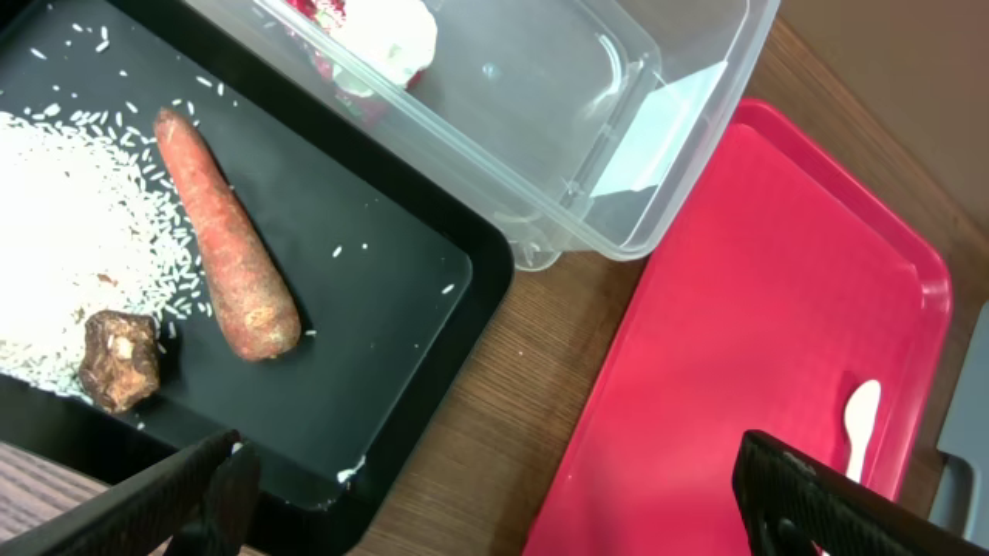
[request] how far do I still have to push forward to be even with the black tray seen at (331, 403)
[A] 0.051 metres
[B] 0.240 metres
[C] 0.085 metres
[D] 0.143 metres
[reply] D
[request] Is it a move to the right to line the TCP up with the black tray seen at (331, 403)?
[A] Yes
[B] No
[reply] B
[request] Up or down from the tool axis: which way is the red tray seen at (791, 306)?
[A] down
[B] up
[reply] A
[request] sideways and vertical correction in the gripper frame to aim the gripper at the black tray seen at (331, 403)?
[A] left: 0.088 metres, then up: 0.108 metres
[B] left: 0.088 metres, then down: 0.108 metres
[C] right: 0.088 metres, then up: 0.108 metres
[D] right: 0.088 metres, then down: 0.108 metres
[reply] B
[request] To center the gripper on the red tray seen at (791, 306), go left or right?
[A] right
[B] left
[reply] A
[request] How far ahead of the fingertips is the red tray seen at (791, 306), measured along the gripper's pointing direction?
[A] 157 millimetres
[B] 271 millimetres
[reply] B
